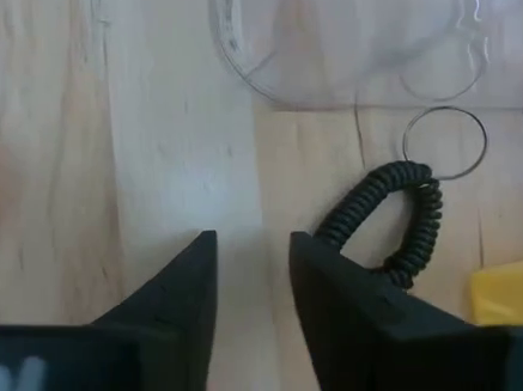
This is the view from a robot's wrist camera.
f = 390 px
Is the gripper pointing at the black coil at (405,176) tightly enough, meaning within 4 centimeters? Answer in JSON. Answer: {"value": false}
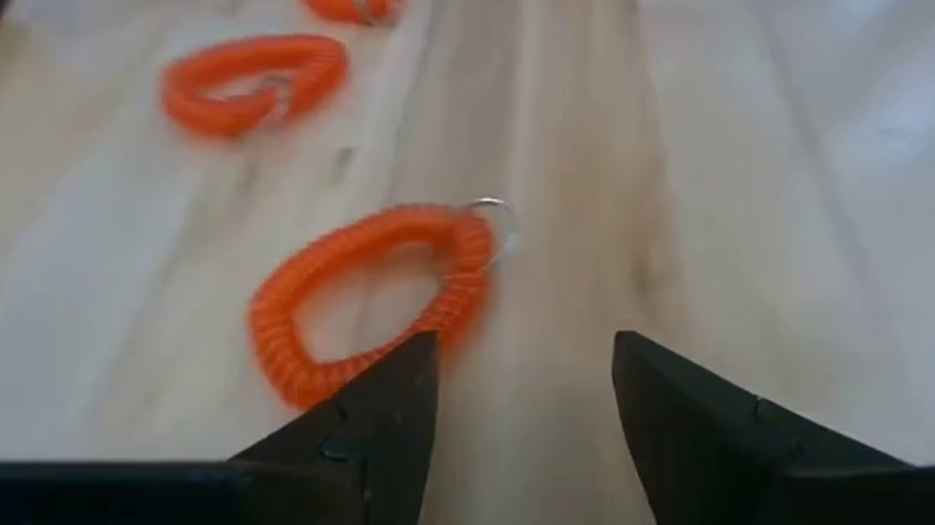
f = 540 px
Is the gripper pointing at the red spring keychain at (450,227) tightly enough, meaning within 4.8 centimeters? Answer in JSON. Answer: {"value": true}
